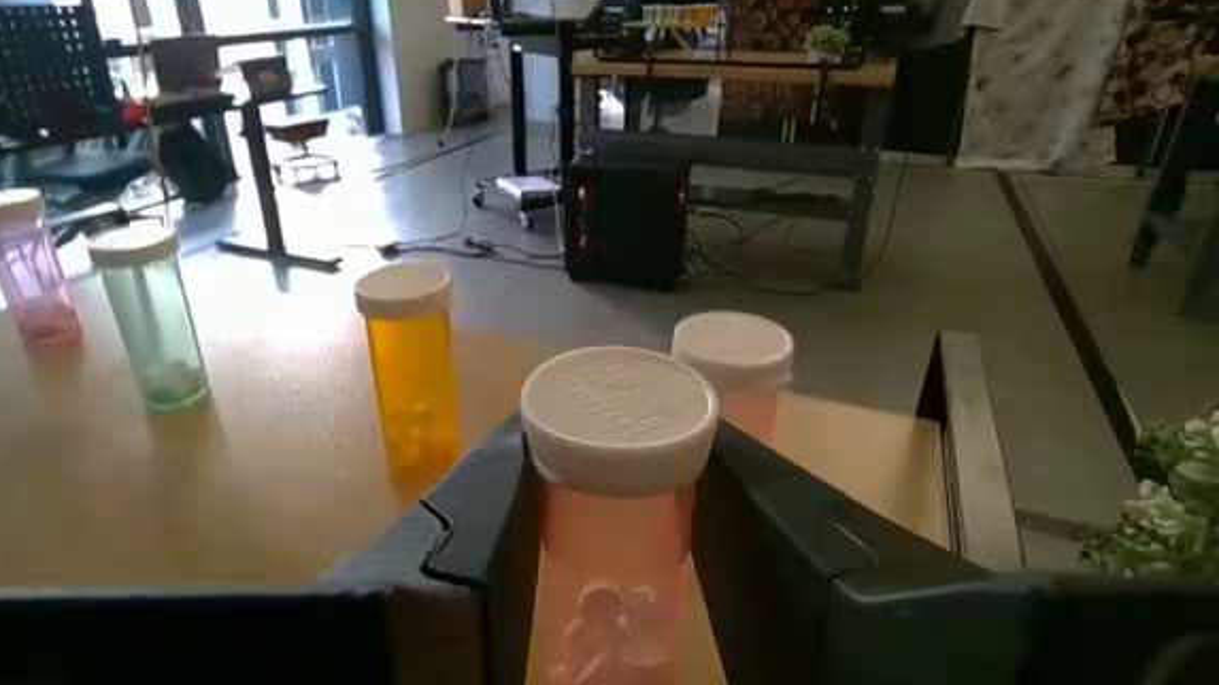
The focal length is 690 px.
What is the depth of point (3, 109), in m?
1.804
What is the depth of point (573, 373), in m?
0.096
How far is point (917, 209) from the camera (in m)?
3.660
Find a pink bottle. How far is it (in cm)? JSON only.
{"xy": [22, 260], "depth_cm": 27.8}
